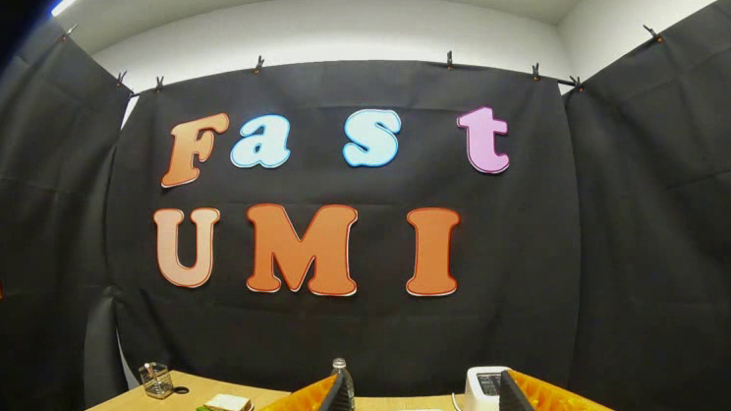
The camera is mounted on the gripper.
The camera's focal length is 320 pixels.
(1) The spot at pixel (655, 268) or the spot at pixel (380, 343), farther from camera? Tell me briefly.
Solution: The spot at pixel (380, 343) is further away.
(2) The spot at pixel (378, 53) or the spot at pixel (548, 119), farther from camera? Tell me briefly.
Solution: The spot at pixel (378, 53) is further away.
(3) The spot at pixel (496, 218) or the spot at pixel (298, 59), farther from camera? Tell me briefly.
Solution: The spot at pixel (298, 59) is further away.
(4) I need to know if the spot at pixel (262, 252) is closer than 200 centimeters to the camera. Return a boolean.
Solution: True
(5) What's the distance between the spot at pixel (298, 59) and the spot at pixel (655, 268)? I need it in cm. Tell me briefly.
Solution: About 156.1 centimeters, straight-line.
(6) What is the true 3D distance from the spot at pixel (378, 53) to the spot at pixel (380, 343)? I need it in cm. Tell me briefly.
Solution: 155.6 centimeters
(7) Tell me the distance between the spot at pixel (262, 252) and the spot at pixel (548, 119). I need it in cm. Tell me briefly.
Solution: Around 116.7 centimeters.
